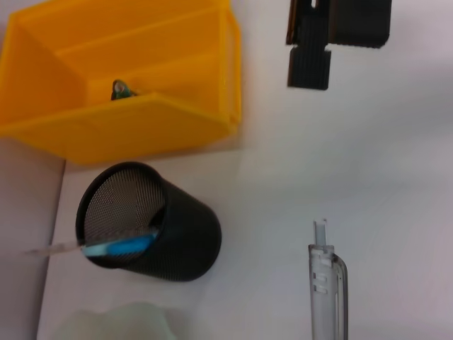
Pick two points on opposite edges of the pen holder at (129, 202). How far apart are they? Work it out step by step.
Real size ≈ 12.7 cm
Edge pixels: (79, 207), (220, 234)
Apparent size = √((220 − 79)² + (234 − 207)²) = 144 px
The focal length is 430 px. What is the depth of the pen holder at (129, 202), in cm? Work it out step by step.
Depth = focal length × real size / apparent size = 430 × 12.7 / 144 = 37.9 cm
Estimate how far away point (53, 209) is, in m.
0.488
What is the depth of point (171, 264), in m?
0.339
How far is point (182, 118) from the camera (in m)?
0.365
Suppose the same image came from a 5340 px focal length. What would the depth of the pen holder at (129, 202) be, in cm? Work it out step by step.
Depth = focal length × real size / apparent size = 5340 × 12.7 / 144 = 471.0 cm
